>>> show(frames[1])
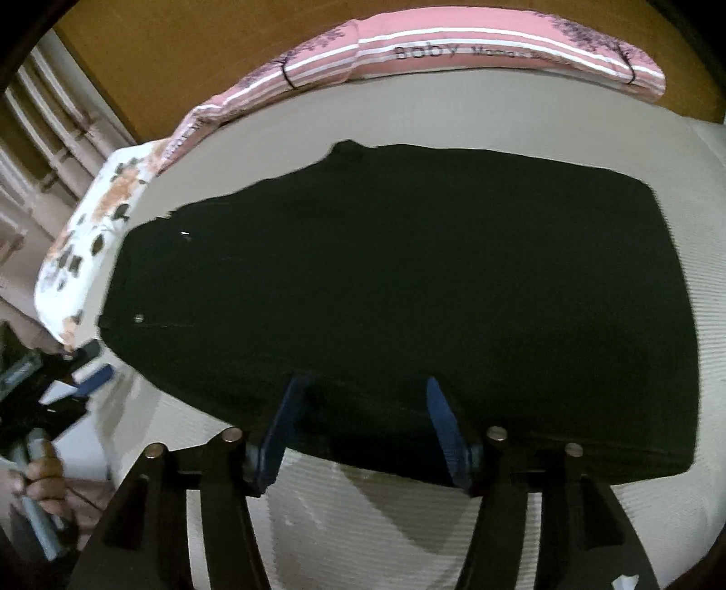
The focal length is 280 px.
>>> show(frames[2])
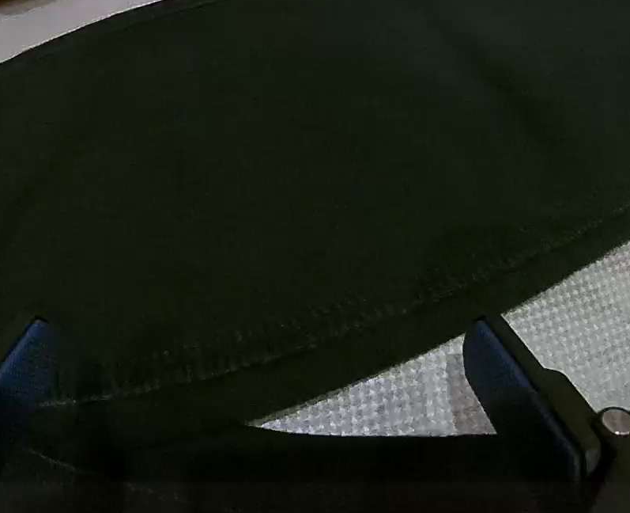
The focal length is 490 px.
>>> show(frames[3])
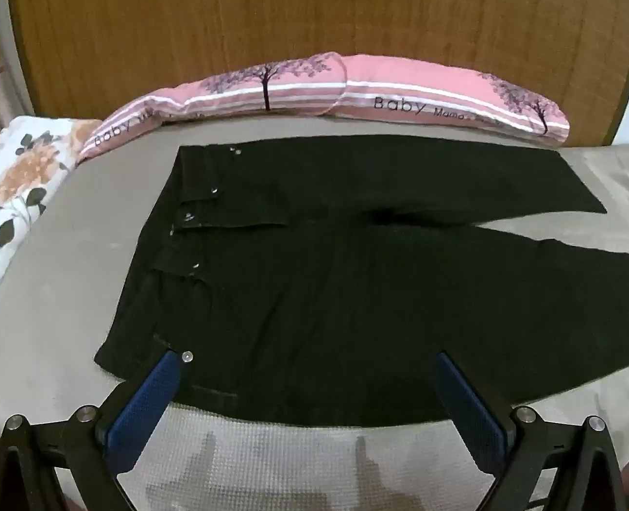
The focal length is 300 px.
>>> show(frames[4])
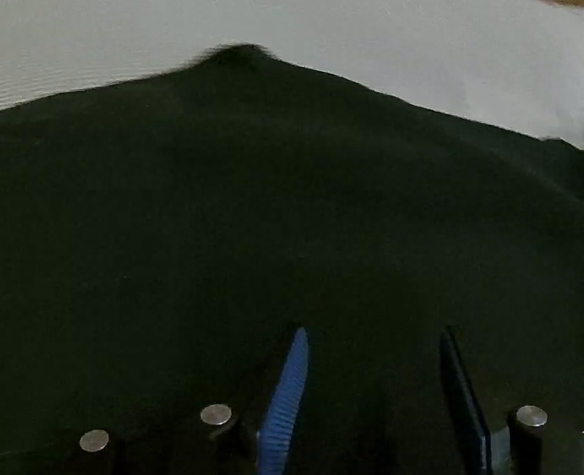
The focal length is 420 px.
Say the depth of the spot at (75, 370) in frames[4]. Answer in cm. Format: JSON {"answer_cm": 13.3}
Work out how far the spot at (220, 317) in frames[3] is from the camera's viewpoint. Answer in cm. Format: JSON {"answer_cm": 24.1}
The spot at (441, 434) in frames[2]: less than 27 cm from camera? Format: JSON {"answer": true}
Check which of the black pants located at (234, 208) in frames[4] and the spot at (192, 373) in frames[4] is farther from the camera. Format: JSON {"answer": "black pants located at (234, 208) in frames[4]"}
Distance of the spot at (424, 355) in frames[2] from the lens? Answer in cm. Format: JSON {"answer_cm": 13.7}
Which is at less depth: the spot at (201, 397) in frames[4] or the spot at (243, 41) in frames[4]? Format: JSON {"answer": "spot at (201, 397) in frames[4]"}
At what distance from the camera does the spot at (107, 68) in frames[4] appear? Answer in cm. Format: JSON {"answer_cm": 20.6}
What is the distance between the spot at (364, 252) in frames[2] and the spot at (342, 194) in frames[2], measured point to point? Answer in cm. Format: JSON {"answer_cm": 2.3}
